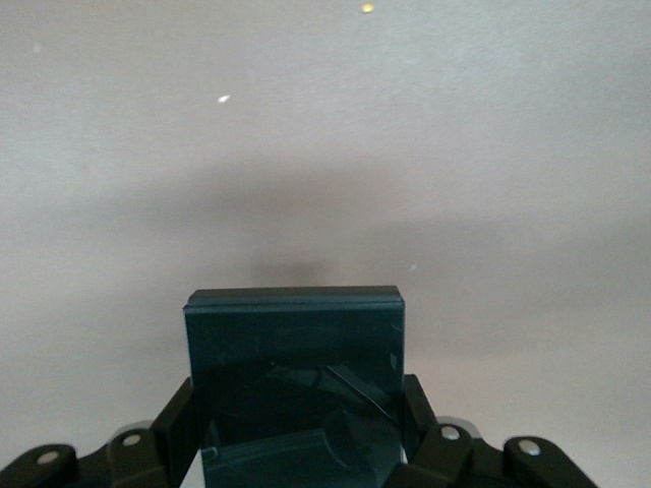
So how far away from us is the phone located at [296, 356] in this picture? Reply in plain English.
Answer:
Roughly 12.9 centimetres from the viewpoint.
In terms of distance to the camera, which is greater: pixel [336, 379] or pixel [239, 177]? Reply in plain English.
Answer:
I'd go with pixel [239, 177].
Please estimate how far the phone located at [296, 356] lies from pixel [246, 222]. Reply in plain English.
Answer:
About 11.0 centimetres.
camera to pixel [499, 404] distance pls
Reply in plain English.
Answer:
Roughly 24.8 centimetres.
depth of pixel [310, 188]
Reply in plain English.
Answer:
Roughly 21.4 centimetres from the viewpoint.
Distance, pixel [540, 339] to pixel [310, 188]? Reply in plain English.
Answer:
16.3 centimetres or so.
